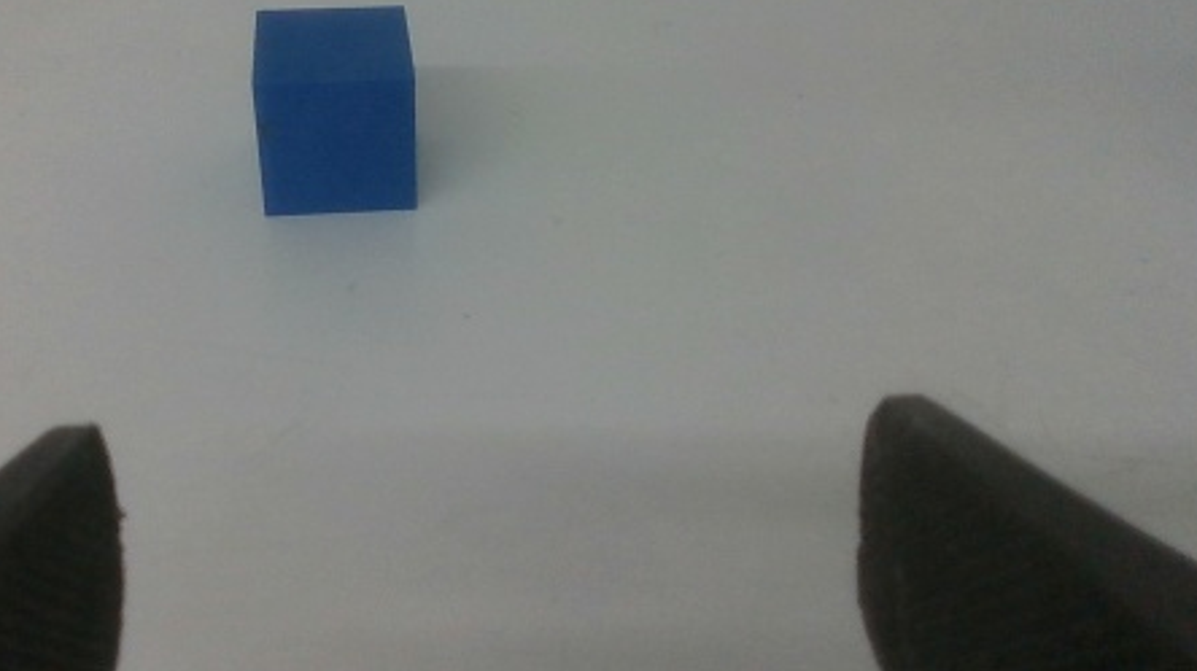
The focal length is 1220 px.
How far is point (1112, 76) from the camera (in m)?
0.485
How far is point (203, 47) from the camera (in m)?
0.505
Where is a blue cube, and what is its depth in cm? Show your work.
Location: (332, 109)
Edges: (332, 10), (338, 212)
Apparent size = √((338 − 332)² + (212 − 10)²) = 202 px
Actual size ≈ 6.7 cm
Depth = focal length × actual size ÷ apparent size = 1220 × 6.7 ÷ 202 = 40.5 cm
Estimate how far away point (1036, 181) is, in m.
0.424
